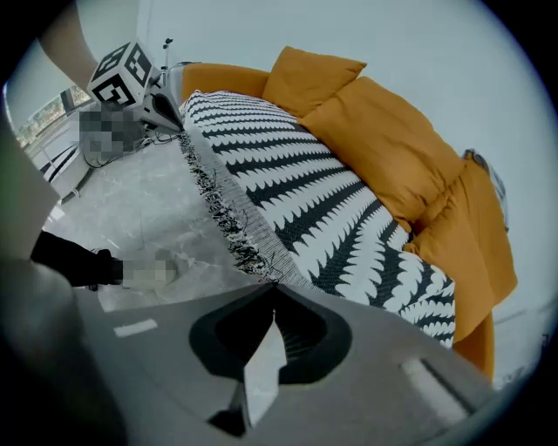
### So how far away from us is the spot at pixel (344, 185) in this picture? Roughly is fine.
about 28 cm

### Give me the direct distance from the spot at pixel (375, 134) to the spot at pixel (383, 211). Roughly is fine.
about 21 cm

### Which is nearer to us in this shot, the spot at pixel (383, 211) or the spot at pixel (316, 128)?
the spot at pixel (383, 211)

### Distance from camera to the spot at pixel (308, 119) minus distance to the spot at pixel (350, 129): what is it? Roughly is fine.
about 10 cm

